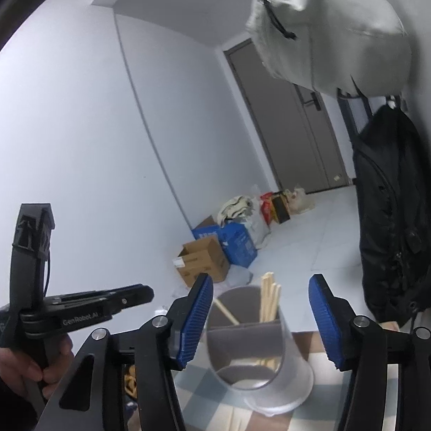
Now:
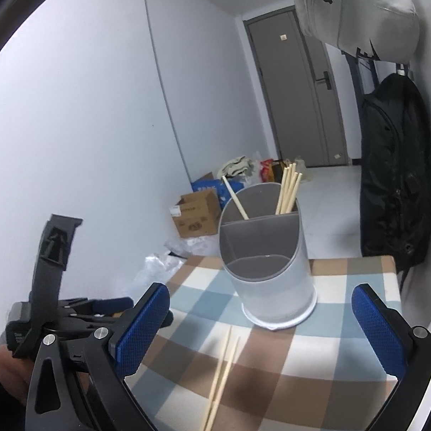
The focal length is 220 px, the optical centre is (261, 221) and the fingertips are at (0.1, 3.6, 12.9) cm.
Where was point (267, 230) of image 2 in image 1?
[253, 336]
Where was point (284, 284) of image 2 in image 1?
[274, 390]
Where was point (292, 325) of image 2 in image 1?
[289, 410]
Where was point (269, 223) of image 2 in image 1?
[255, 331]
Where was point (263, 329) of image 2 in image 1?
[263, 413]
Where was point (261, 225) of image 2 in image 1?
[247, 333]
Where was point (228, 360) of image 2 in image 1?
out of view
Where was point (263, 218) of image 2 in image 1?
[248, 326]
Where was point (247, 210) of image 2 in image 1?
[233, 313]
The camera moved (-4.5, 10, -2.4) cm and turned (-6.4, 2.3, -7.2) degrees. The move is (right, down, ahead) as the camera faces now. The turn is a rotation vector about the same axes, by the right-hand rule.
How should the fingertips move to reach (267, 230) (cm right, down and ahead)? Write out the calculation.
Same point in image 1: (253, 336)
Lens distortion: too large to triangulate
Depth by eye ≈ 28.4 cm
Right of the camera = (x - centre x) * depth / focal length = (267 - 261) * 28.4 / 220 = 0.8 cm
Down from the camera = (y - centre y) * depth / focal length = (230 - 221) * 28.4 / 220 = 1.2 cm
Offset = (right, down, depth) - fingertips = (0.8, 1.2, 28.4) - (0.1, 3.6, 12.9) = (0.7, -2.4, 15.5) cm
If I closed now, would that point be between the fingertips? no
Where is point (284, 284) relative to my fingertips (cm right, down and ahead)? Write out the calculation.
Same point in image 1: (274, 390)
Lens distortion: too large to triangulate
Depth by eye ≈ 24.4 cm
Right of the camera ≈ 2.6 cm
Down from the camera ≈ 7.3 cm
Offset = (right, down, depth) - fingertips = (2.6, 7.3, 24.4) - (0.1, 3.6, 12.9) = (2.5, 3.7, 11.5) cm
If I closed now, would that point be between the fingertips? no
